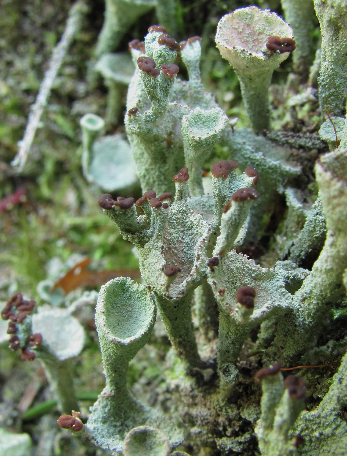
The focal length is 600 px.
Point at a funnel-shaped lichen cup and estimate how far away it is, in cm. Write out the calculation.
Position in the image: (253, 55)
Edges: (247, 6), (259, 131)
Size in pixels = sqrt((259 - 247)**2 + (131 - 6)**2) = 126 px
True size ~ 1.3 cm
Depth = focal length * true size / size in pixels = 600 * 1.3 / 126 = 6.2 cm
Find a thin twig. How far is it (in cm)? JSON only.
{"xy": [310, 366], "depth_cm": 6.0}
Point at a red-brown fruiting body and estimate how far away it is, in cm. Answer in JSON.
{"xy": [112, 203], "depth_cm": 5.3}
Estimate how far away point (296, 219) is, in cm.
6.7
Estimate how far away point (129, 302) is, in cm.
5.8
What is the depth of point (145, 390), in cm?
8.0
